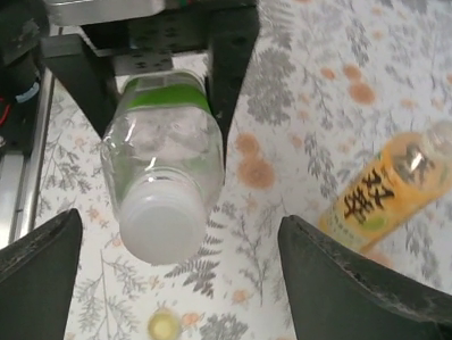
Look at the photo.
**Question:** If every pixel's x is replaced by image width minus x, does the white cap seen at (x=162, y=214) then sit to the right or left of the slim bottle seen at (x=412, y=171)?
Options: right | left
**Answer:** right

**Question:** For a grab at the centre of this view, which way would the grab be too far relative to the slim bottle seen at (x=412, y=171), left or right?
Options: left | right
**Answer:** left

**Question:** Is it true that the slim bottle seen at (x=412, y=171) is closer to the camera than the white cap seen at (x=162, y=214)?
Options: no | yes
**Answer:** no

